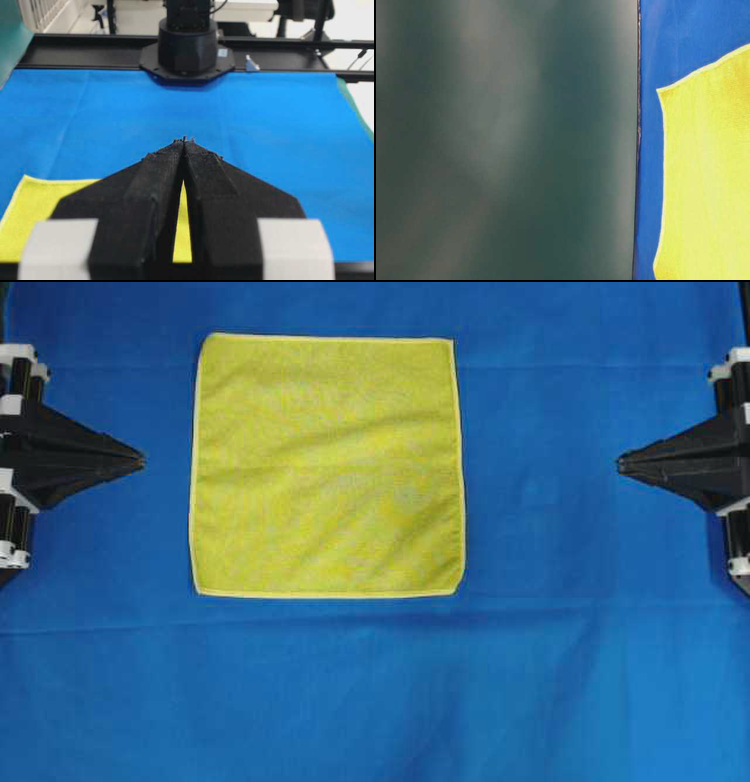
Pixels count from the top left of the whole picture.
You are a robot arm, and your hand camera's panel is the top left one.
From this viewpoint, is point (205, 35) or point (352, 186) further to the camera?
point (205, 35)

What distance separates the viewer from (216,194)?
86 millimetres

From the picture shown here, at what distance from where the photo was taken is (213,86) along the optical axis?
2.414 feet

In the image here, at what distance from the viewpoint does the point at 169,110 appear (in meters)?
0.667

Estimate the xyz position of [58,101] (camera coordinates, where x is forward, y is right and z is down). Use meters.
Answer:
(0.684, -0.224, -0.067)

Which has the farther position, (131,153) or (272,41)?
(272,41)

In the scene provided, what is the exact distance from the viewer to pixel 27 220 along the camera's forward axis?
45.6 cm

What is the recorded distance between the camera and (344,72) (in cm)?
77.7

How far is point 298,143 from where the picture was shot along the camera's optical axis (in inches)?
23.47

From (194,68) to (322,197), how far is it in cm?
35.1

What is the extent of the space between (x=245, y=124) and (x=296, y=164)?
4.85 inches

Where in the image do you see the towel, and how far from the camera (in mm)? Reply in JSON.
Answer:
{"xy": [35, 210], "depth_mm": 469}

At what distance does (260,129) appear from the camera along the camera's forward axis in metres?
0.628

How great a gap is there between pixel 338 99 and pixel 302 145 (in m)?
0.180

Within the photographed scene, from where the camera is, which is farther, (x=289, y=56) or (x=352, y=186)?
(x=289, y=56)

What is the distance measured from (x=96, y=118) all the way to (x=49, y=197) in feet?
0.642

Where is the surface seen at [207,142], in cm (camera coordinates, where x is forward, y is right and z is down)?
(59.8, 4.4, 0.7)

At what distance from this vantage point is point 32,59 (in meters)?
0.800
